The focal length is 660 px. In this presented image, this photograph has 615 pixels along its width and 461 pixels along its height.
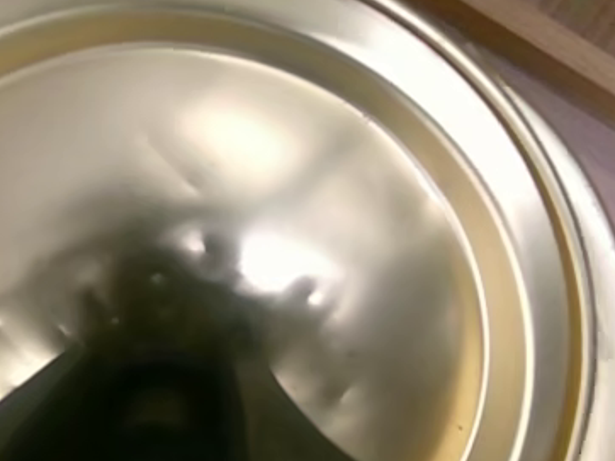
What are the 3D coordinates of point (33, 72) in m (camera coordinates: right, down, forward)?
(-0.056, -0.032, 0.129)

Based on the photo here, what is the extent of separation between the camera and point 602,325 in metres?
0.143

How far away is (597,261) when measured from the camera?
141mm

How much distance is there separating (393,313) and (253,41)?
0.210 feet

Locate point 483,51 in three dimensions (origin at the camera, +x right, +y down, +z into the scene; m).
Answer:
(0.051, -0.053, 0.199)

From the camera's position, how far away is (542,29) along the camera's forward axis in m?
0.179

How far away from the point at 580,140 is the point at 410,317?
10.0cm

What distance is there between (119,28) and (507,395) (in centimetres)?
11.1

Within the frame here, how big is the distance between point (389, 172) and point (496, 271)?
31mm

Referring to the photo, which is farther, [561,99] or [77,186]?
[561,99]

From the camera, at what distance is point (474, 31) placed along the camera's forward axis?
190mm

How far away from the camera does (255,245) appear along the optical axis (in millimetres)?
139

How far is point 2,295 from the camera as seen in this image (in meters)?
0.133

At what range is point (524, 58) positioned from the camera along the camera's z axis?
0.630ft

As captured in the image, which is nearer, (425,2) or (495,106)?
(495,106)

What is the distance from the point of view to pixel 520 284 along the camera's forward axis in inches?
5.59

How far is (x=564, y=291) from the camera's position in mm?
142

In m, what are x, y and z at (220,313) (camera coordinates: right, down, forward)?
(-0.019, 0.018, 0.139)

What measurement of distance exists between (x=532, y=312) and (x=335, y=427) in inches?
1.89

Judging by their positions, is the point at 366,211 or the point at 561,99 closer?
the point at 366,211
